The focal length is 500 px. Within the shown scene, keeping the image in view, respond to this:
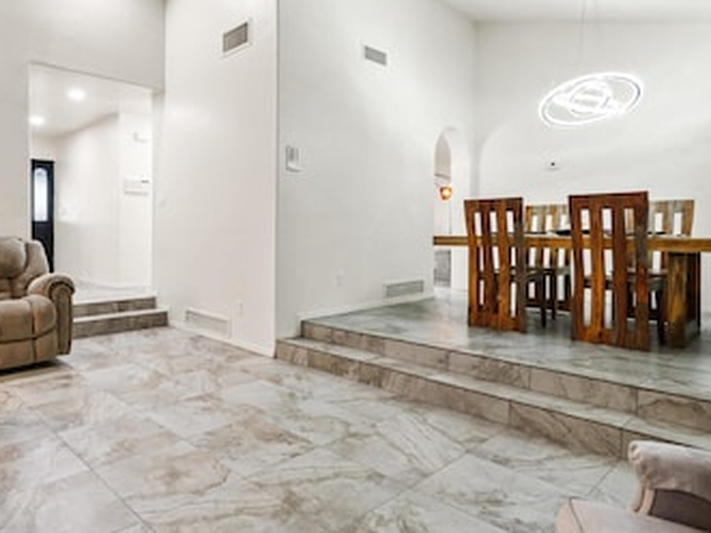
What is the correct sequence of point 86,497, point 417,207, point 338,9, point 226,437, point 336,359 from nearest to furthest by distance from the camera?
point 86,497 < point 226,437 < point 336,359 < point 338,9 < point 417,207

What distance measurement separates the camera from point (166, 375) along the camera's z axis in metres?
3.31

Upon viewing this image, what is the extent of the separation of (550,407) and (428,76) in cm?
391

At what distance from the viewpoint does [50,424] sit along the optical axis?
2.40 metres

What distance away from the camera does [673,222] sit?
5.24 metres

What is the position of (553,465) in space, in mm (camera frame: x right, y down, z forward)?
(799, 852, 2523)

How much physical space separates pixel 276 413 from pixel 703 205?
15.7 feet

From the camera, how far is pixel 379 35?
4.83m

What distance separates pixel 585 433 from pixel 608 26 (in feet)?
15.5

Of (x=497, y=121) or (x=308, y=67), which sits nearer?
(x=308, y=67)

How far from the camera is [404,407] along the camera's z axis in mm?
3109

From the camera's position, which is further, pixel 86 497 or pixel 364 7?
pixel 364 7

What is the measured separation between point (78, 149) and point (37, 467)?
18.7ft

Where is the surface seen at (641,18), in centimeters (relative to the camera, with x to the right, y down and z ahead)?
(267, -247, 551)

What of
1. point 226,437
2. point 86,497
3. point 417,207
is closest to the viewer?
point 86,497

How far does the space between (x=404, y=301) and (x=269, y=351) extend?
6.04 ft

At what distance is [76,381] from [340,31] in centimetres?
356

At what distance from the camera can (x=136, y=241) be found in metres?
5.91

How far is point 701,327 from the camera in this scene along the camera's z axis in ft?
15.6

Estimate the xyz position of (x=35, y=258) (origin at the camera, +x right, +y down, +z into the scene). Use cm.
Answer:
(-258, -5, 356)

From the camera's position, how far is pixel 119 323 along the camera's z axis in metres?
4.43

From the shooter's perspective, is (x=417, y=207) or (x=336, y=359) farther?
(x=417, y=207)

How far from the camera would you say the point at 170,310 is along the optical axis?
15.8ft
